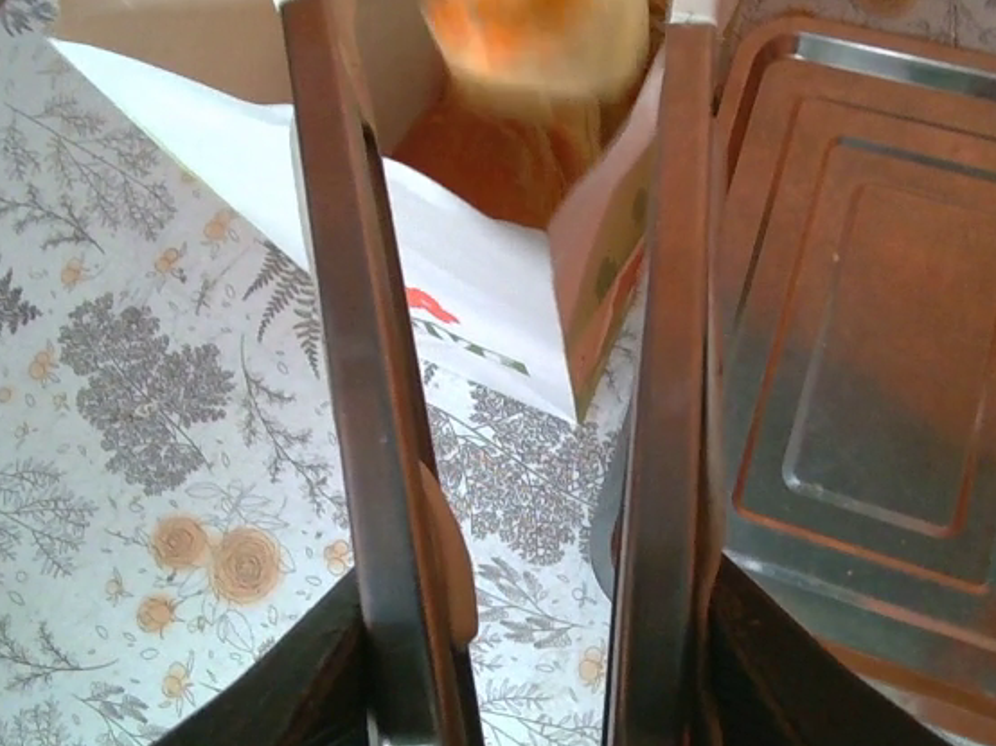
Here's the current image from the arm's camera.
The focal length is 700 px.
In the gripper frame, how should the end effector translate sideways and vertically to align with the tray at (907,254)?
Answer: right by 0.205 meters, down by 0.057 meters
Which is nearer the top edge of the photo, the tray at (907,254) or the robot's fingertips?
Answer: the tray at (907,254)
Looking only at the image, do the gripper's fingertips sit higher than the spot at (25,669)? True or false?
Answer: true
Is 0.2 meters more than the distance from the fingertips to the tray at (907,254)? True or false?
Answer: false
